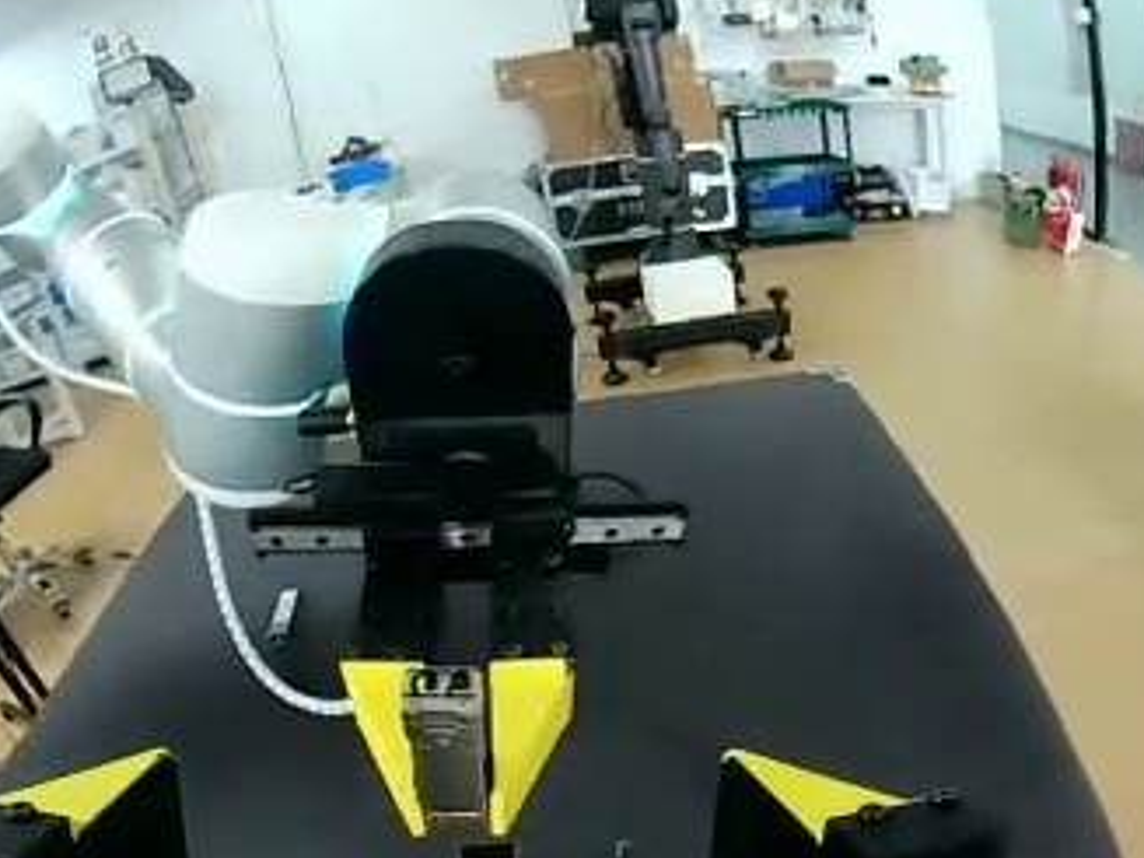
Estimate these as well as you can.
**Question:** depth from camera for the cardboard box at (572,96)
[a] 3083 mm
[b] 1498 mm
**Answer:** a

